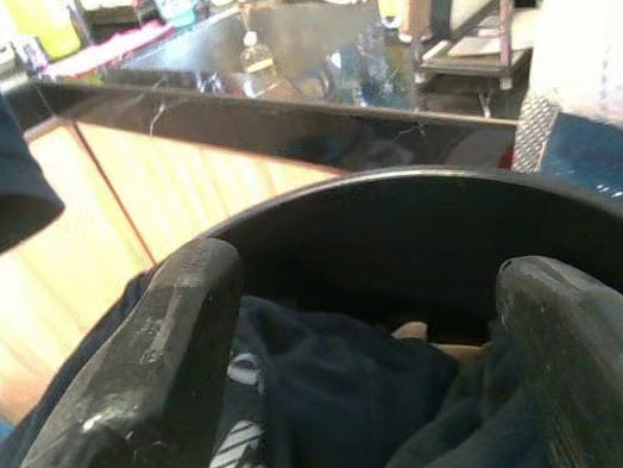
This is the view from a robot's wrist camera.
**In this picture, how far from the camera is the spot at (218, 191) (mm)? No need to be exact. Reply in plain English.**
From where the picture was taken, the spot at (218, 191) is about 969mm away.

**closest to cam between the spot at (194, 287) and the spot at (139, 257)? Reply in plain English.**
Comparing the spot at (194, 287) and the spot at (139, 257), the smaller distance from the camera belongs to the spot at (194, 287).

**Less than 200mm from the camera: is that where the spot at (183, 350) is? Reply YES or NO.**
YES.

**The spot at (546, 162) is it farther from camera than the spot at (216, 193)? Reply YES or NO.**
NO.

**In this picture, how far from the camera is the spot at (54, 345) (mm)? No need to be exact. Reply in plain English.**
In camera coordinates, the spot at (54, 345) has a depth of 1189mm.

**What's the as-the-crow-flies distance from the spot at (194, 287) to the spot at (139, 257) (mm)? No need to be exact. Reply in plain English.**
The direct distance between the spot at (194, 287) and the spot at (139, 257) works out to 1266mm.

